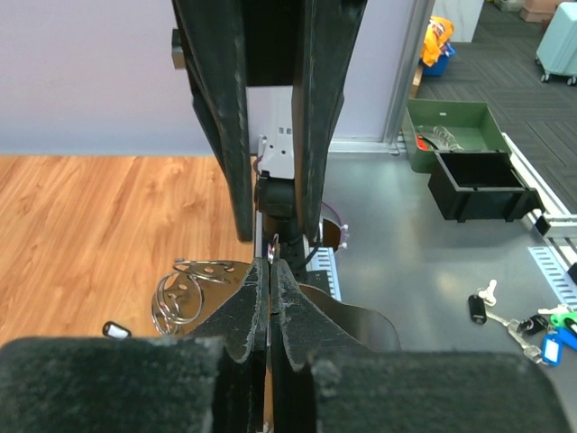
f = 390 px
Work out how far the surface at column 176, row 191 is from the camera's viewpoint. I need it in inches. 29.4
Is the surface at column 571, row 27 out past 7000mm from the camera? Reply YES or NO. NO
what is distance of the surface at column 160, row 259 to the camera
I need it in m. 0.626
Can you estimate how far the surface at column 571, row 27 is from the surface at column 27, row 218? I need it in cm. 362.5
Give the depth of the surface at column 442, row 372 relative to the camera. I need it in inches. 1.3
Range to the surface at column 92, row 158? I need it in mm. 811
